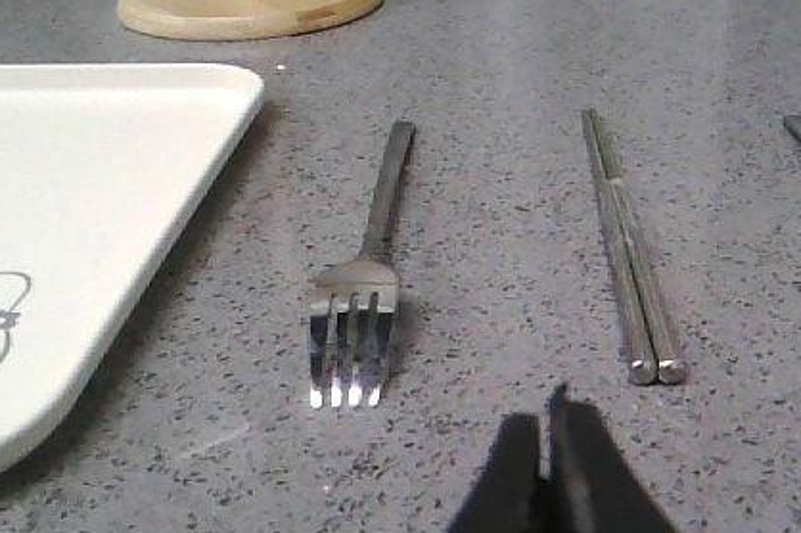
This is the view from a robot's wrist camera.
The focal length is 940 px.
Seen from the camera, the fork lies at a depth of 26.6 centimetres.
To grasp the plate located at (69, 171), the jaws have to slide left.
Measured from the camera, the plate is 36.0 centimetres away.
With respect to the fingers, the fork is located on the left.
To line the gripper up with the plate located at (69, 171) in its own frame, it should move 18.0 centimetres to the left and 3.8 centimetres down.
